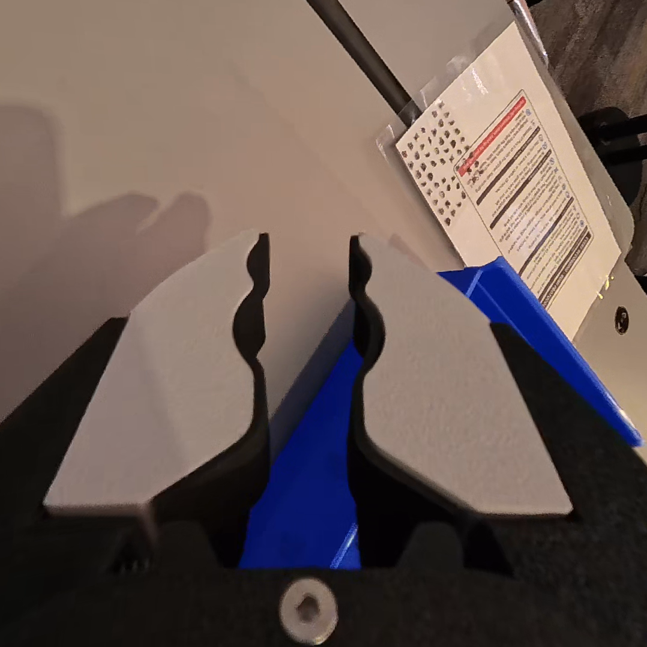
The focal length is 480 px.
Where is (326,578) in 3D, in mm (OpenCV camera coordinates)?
(0, 27, 55)

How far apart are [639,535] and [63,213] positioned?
261mm

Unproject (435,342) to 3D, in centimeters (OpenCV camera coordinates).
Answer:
(2.0, 0.3, 9.0)

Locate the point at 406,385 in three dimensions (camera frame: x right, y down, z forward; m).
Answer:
(0.014, 0.009, 0.082)

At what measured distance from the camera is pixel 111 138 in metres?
0.249

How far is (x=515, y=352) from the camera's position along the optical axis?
89 mm

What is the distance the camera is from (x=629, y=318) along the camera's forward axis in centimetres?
63.3

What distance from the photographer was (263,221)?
0.303 m

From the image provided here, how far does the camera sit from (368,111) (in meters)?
0.339

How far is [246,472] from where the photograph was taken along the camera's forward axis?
0.240 ft

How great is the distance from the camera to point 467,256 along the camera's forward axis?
0.403 m

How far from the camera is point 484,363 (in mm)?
86

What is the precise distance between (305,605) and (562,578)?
30mm

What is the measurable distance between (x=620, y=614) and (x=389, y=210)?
323 millimetres

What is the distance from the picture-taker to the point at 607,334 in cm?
60.2
